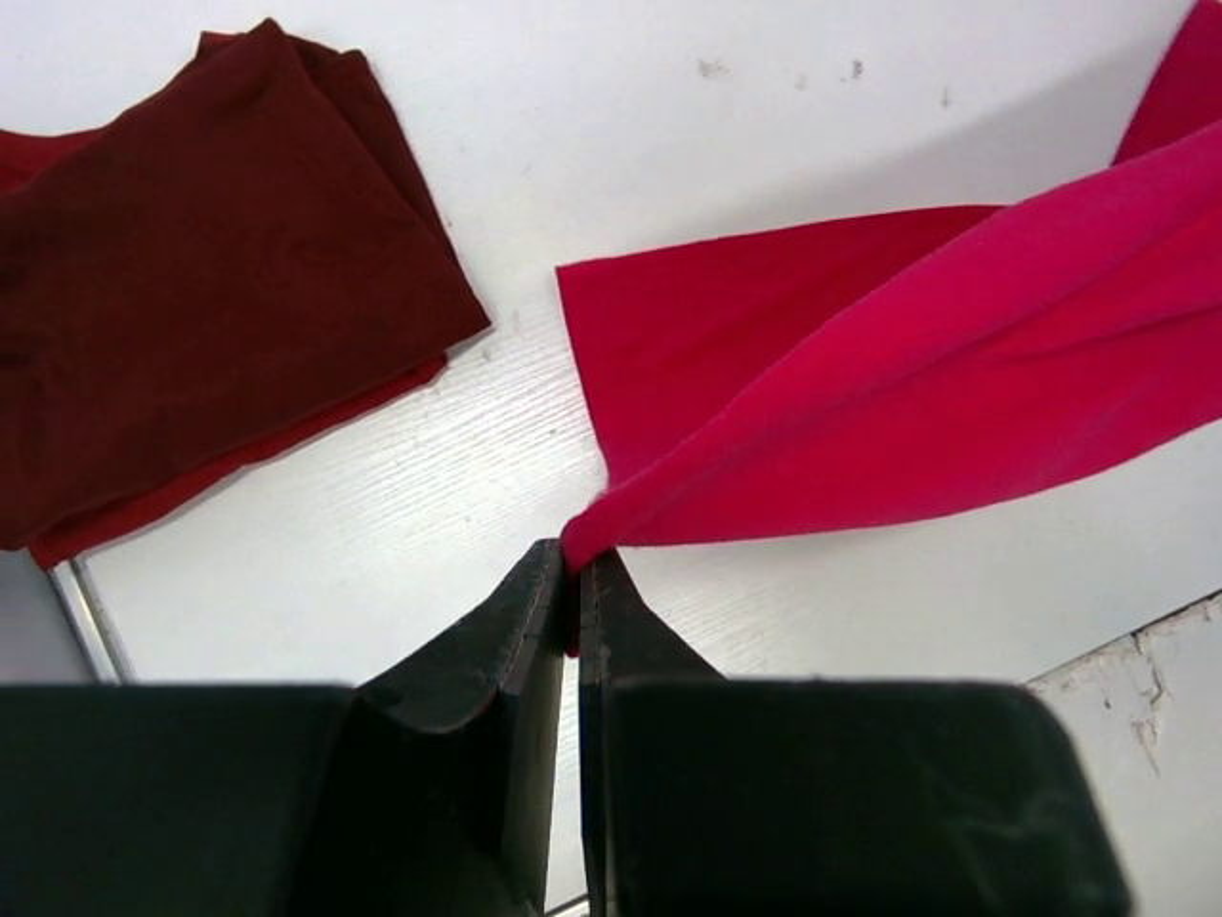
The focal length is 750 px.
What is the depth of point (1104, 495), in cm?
47.2
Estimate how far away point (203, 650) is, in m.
0.455
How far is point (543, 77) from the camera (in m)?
0.468
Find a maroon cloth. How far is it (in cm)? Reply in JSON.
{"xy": [231, 276], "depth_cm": 41.5}
